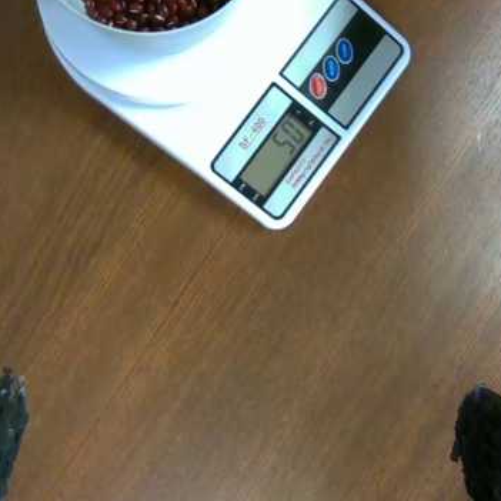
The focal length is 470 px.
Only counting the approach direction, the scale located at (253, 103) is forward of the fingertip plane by 225 mm.
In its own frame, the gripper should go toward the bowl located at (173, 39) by 38 mm left and 63 mm up.
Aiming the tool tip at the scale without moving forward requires 3 mm right and 24 mm up.
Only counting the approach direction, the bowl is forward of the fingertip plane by 187 mm.
